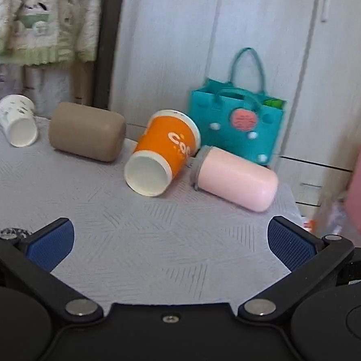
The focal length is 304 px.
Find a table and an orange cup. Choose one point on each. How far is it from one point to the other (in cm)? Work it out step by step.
Table: pixel (125, 234), depth ~ 30.7 cm
Orange cup: pixel (161, 153), depth ~ 37.8 cm
Difference across the image ~ 9.2 cm
Depth difference = 37.8 - 30.7 = 7.1 cm
Total distance = sqrt(difference across the image**2 + depth difference**2) = sqrt(9.2**2 + 7.1**2) = 11.6 cm
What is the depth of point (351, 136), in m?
1.057
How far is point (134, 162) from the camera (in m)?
0.373
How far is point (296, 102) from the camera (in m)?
1.050
